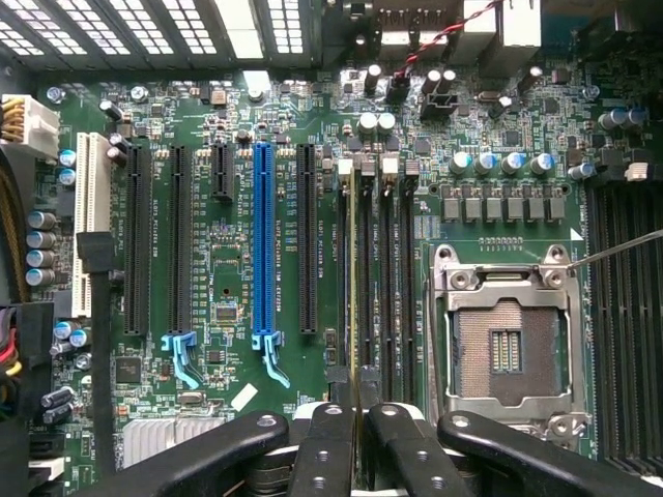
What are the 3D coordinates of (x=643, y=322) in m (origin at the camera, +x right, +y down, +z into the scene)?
(0.156, 0.034, 0.201)

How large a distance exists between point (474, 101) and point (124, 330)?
208 mm

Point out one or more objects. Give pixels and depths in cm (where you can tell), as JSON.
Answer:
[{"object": "ram", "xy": [352, 269]}, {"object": "white end clips", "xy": [344, 167], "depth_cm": 18.6}, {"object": "open cpu socket", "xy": [508, 347], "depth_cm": 19.9}]

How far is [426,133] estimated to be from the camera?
208 millimetres

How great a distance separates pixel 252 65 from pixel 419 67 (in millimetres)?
86

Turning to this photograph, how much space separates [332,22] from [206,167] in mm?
93

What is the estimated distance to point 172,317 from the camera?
0.20 metres

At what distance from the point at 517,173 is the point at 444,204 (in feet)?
0.14

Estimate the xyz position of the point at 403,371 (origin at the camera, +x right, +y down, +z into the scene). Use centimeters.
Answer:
(3.6, 5.7, 19.9)

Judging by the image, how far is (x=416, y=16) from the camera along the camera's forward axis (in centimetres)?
19.5

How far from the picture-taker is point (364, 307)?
200 millimetres

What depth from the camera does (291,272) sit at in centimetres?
20.3

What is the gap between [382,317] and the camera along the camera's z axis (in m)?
0.20

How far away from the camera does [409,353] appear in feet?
0.65

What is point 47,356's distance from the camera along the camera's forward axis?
0.19 metres
